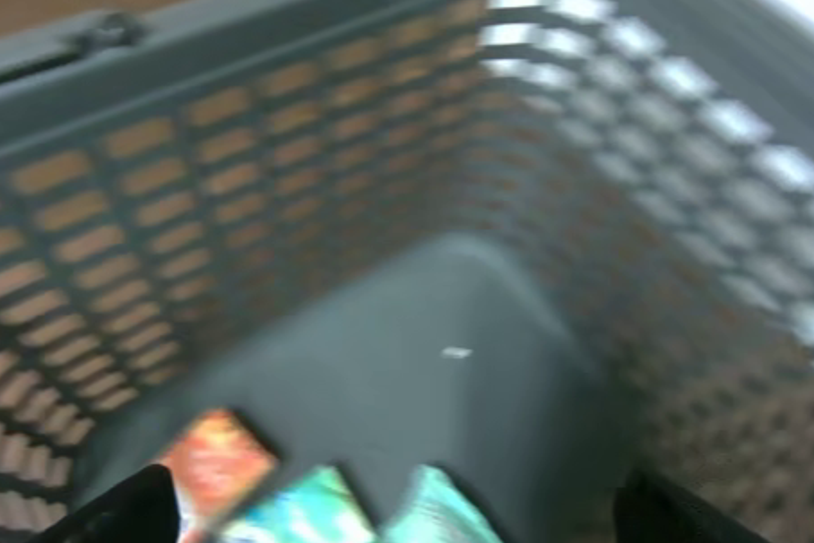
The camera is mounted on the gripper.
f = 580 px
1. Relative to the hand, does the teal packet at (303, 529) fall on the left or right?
I'd say left.
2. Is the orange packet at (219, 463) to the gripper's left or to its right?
Left!
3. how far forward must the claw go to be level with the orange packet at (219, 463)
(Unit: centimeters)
Close to 19.6 centimeters.
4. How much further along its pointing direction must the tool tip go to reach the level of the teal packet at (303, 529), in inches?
That'd be 6.7 inches.
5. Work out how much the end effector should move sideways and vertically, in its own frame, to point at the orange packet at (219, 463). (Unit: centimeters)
Move the gripper 10.3 centimeters to the left and 17.1 centimeters down.
